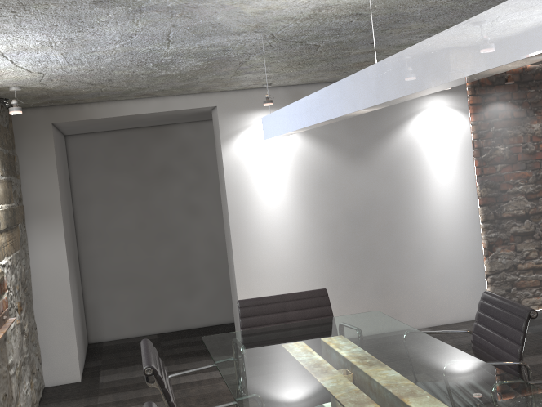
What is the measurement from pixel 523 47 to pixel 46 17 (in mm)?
2006

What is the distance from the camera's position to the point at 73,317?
18.4ft

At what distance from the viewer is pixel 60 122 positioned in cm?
560

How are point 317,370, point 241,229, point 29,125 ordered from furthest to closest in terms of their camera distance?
point 241,229 → point 29,125 → point 317,370

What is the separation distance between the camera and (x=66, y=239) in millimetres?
5740

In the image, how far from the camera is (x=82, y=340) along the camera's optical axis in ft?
20.4

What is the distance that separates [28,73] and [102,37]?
925mm

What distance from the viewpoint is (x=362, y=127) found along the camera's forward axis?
606 centimetres

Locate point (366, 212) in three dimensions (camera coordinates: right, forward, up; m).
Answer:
(0.80, 6.09, -0.07)

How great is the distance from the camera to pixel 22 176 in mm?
5505

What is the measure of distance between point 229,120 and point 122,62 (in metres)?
1.94

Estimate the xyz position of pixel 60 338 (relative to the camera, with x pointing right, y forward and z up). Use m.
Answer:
(-1.62, 5.59, -1.04)

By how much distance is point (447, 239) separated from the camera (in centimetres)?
625

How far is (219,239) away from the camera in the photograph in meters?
7.21

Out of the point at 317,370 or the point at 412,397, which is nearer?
the point at 412,397

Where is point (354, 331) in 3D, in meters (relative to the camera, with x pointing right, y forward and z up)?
(0.38, 3.31, -0.58)

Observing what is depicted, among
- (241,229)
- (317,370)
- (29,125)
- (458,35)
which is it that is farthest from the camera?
(241,229)

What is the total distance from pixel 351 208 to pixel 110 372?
237 cm

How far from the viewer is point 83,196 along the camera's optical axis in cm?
693

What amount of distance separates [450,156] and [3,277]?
3.81 meters

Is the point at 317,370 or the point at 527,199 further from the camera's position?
the point at 527,199

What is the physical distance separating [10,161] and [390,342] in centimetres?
326

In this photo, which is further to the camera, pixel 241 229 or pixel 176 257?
pixel 176 257
